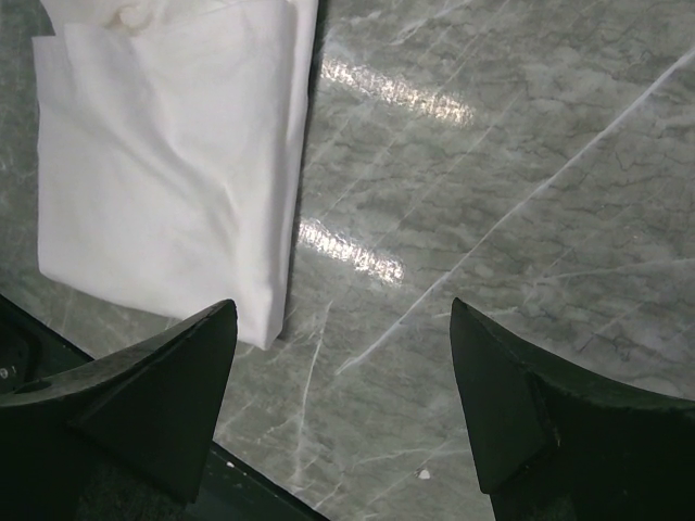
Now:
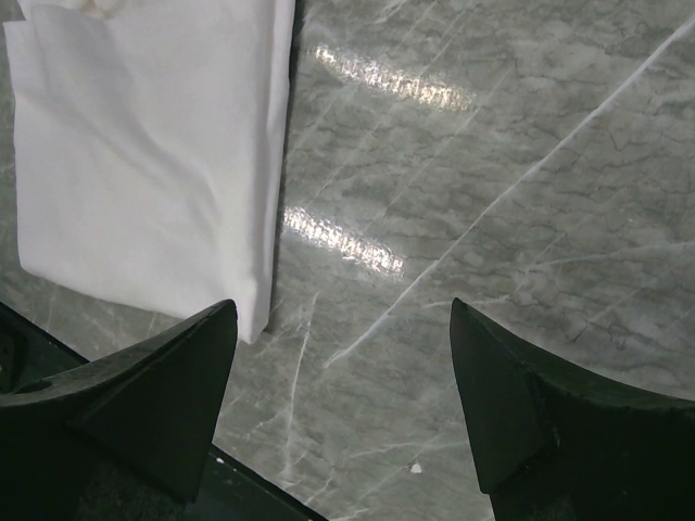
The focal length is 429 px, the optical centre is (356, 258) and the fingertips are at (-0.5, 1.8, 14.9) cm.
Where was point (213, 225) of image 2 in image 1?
[231, 234]
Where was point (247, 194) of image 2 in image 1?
[265, 205]
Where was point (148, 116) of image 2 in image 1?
[170, 129]
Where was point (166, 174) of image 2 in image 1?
[186, 184]
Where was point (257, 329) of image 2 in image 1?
[271, 336]
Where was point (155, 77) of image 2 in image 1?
[178, 92]
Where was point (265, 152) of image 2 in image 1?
[283, 165]
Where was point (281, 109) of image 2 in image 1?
[300, 124]
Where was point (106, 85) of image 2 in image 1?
[130, 98]
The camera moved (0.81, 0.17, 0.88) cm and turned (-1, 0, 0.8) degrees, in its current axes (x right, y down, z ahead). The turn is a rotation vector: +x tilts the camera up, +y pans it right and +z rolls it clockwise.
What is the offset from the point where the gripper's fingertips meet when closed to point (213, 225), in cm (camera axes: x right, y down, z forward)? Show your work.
Same point in image 1: (231, 234)
Lens distortion: small
Without the rotation = (231, 234) rotated by (1, 0, -0.8) degrees = (230, 228)
Disparity in x = 230 - 213 = 17 px
Pixels from centre = 230 - 356 = -126 px
Depth = (focal length · move right - pixels from centre · move ahead) / disparity = (429 · 0.81 - (-126) · 0.88) / 17 = (347.49 - (-110.88)) / 17 = 458.37 / 17 = 27.0 cm
Right of the camera = (x - centre x) · depth / focal length = (213 - 356) · 27.0 / 429 = -9.0 cm
Down from the camera = (y - centre y) · depth / focal length = (225 - 258) · 27.0 / 429 = -2.1 cm
Offset = (right, down, depth) - fingertips = (-9.0, -2.1, 27.0) - (-0.5, 1.8, 14.9) = (-8.5, -3.9, 12.1) cm
Between the fingers? no
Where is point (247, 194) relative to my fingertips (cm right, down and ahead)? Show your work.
Same point in image 1: (265, 205)
Lens distortion: small
Without the rotation = (265, 205) rotated by (1, 0, -0.8) degrees = (264, 199)
Disparity in x = 264 - 247 = 17 px
Pixels from centre = 264 - 356 = -92 px
Depth = (focal length · move right - pixels from centre · move ahead) / disparity = (429 · 0.81 - (-92) · 0.88) / 17 = (347.49 - (-80.96)) / 17 = 428.45 / 17 = 25.2 cm
Right of the camera = (x - centre x) · depth / focal length = (247 - 356) · 25.2 / 429 = -6.4 cm
Down from the camera = (y - centre y) · depth / focal length = (194 - 258) · 25.2 / 429 = -3.8 cm
Offset = (right, down, depth) - fingertips = (-6.4, -3.8, 25.2) - (-0.5, 1.8, 14.9) = (-5.9, -5.6, 10.3) cm
Between the fingers? no
